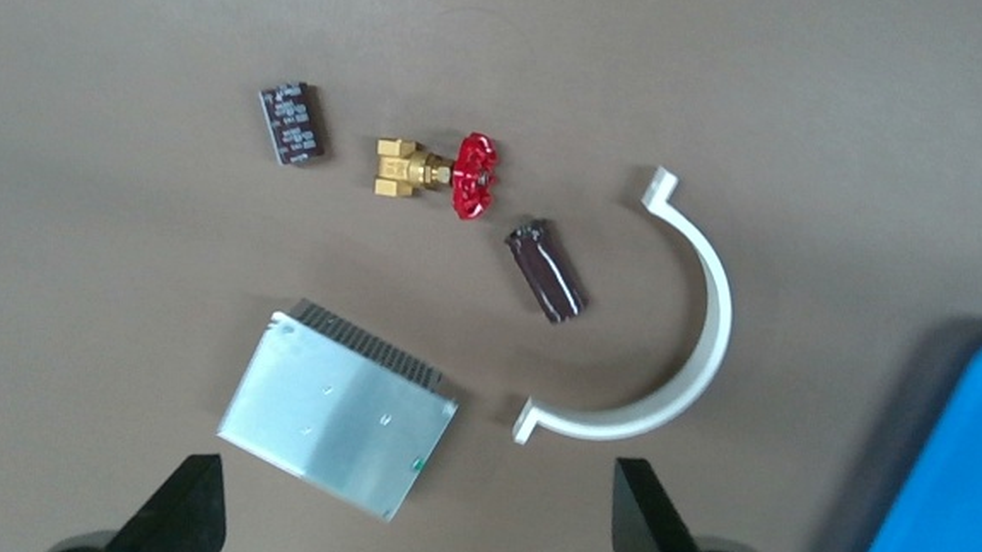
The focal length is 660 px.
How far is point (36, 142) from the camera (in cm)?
43.7
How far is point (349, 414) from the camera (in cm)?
42.4
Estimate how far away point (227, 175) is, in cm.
43.5
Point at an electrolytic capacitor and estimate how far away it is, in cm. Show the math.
Location: (543, 270)
Edges: (523, 222), (571, 319)
Apparent span = √((571 − 523)² + (319 − 222)²) = 108 px
True span ≈ 6.8 cm
Depth = focal length × true span ÷ apparent span = 660 × 6.8 ÷ 108 = 41.6 cm
